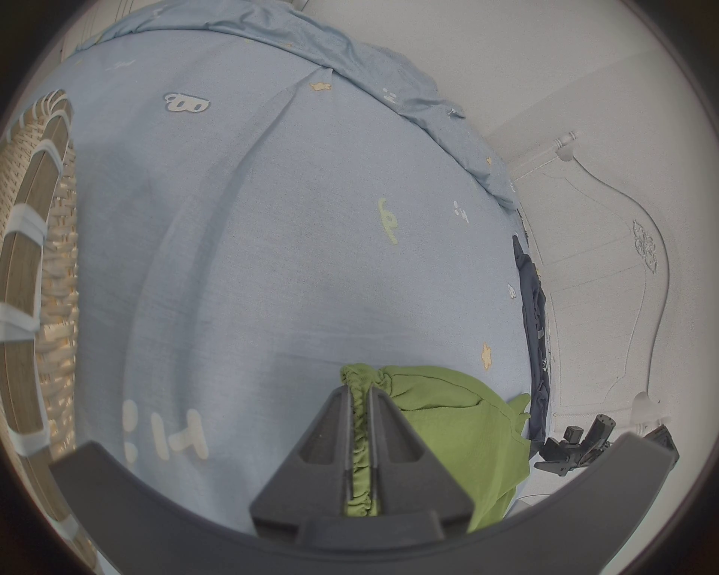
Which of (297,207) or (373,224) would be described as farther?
(373,224)

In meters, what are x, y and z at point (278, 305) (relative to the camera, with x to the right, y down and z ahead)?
(-0.047, 0.010, 0.109)

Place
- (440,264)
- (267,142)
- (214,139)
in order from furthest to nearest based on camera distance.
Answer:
1. (440,264)
2. (267,142)
3. (214,139)

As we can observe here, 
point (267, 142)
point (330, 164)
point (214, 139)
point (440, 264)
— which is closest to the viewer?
point (214, 139)

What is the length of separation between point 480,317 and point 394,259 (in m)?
0.170

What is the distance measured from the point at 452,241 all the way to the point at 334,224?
18.2 centimetres

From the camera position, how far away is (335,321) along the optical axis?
127mm

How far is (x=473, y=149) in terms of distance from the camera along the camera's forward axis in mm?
420

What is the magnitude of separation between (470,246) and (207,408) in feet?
1.173

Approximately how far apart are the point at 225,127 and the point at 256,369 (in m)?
0.184

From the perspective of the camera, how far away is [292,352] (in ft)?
0.347

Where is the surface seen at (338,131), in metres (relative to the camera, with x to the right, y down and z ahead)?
(-0.023, -0.177, 0.184)

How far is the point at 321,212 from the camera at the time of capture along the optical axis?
0.469 ft

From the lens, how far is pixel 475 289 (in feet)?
0.839

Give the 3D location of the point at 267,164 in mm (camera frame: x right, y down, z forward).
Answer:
(-70, -95, 126)

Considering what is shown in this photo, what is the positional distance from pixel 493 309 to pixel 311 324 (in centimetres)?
29.7

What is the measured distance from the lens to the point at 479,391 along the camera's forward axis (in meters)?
0.172

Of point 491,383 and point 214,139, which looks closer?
point 214,139

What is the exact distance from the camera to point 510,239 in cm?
50.3

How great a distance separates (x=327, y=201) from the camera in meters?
0.149

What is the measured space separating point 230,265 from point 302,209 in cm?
6.6

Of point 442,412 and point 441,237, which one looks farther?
point 441,237

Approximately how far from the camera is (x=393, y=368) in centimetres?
13.5
